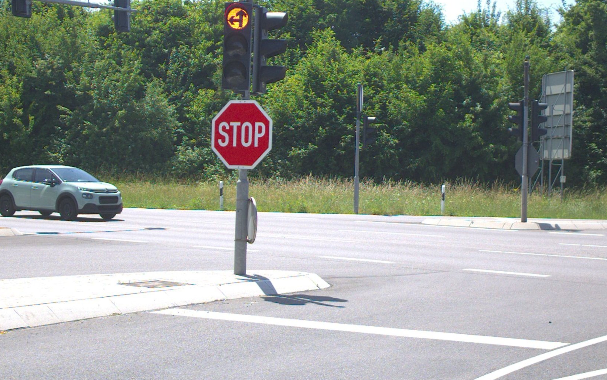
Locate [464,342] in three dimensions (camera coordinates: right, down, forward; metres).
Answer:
(1.50, 1.41, 11.82)

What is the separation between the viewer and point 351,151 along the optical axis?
58334mm

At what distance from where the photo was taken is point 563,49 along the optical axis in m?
66.5

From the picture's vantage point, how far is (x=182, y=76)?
6506cm

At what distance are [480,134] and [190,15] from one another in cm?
1878

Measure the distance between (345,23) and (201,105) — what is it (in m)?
9.61

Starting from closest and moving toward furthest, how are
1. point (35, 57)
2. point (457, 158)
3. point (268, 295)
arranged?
1. point (268, 295)
2. point (457, 158)
3. point (35, 57)

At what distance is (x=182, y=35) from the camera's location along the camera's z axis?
219 feet

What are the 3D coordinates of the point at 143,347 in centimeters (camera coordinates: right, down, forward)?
(-139, 136, 1099)

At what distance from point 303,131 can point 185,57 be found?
8.97 meters

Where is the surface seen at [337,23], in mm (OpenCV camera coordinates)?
(1828, -8894, 68296)

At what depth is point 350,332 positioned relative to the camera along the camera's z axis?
40.5ft

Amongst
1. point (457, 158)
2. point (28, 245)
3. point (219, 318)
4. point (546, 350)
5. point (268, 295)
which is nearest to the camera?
point (546, 350)

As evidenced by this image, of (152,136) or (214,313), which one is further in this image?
(152,136)

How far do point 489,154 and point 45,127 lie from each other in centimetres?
2193

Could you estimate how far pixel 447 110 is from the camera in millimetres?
59273

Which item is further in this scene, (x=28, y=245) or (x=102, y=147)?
(x=102, y=147)

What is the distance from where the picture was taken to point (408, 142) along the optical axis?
59414 mm

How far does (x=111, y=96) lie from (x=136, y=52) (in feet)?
8.58

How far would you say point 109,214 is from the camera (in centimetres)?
3605

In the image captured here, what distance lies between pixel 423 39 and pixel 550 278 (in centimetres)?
4851

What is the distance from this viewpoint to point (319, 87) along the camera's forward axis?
6085cm
